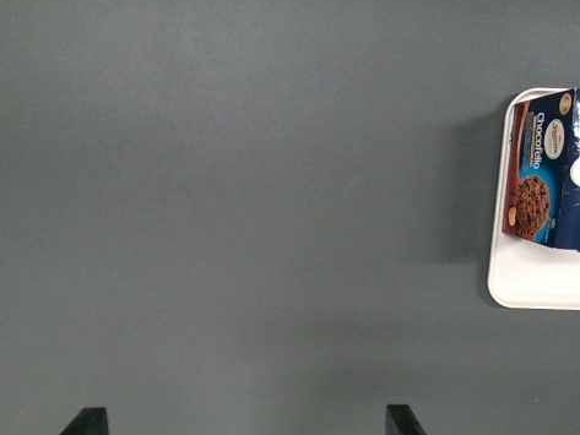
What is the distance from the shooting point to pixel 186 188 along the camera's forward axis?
57.2 cm

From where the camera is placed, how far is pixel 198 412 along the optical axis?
62.1 cm

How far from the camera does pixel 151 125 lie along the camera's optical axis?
559mm

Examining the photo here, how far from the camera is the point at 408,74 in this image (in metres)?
0.549

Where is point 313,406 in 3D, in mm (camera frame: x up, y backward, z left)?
(-252, -618, -31)

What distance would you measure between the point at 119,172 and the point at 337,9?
310 mm

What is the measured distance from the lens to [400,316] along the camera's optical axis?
0.596 metres

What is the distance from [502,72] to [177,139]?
1.229ft

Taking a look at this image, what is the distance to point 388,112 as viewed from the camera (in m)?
0.556

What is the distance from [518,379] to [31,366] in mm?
639

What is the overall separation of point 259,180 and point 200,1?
206 mm

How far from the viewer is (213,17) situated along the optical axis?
1.774ft

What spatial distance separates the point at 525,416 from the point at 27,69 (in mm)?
749

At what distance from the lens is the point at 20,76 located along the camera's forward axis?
1.799 ft

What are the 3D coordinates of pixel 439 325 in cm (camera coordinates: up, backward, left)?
(-13.7, -59.6, -18.9)

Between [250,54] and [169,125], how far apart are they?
4.83 inches

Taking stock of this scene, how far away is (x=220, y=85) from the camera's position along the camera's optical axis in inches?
21.72

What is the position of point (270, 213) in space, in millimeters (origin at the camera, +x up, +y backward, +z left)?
(4, -577, 24)
